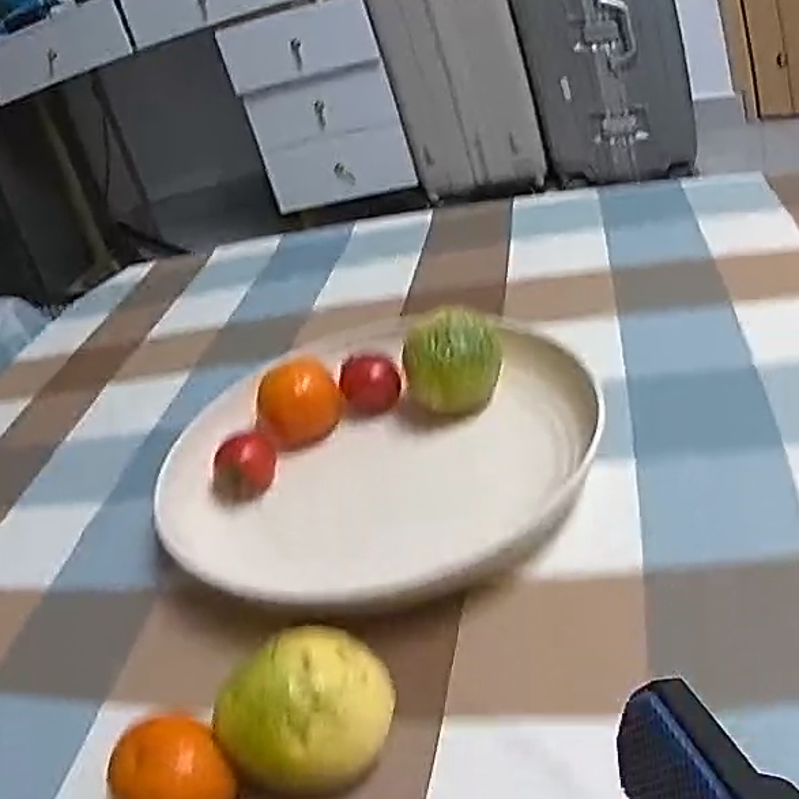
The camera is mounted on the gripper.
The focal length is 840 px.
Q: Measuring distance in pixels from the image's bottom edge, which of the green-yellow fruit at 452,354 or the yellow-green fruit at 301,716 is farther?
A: the green-yellow fruit
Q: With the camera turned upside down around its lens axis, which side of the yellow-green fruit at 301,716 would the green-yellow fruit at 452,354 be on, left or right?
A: left
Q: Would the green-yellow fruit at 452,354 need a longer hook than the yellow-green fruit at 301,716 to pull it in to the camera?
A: yes
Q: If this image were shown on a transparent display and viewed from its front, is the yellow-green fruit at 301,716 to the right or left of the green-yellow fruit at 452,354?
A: left
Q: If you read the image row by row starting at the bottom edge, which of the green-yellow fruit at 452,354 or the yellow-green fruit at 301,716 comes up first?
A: the yellow-green fruit
